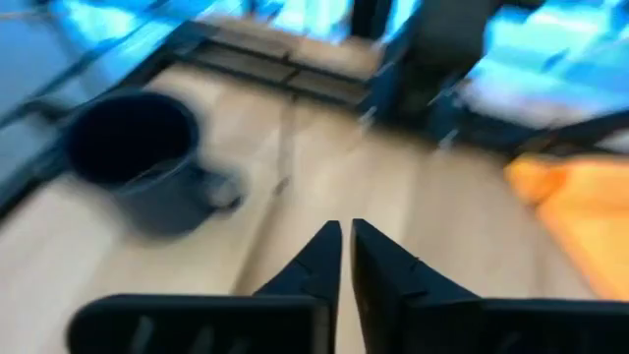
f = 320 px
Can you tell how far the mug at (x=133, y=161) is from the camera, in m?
0.285
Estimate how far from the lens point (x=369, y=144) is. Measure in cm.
42.4
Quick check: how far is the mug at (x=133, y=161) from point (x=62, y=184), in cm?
8.4
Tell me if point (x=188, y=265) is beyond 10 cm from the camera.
Yes
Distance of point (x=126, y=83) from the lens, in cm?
42.8
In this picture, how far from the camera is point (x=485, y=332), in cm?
3.6
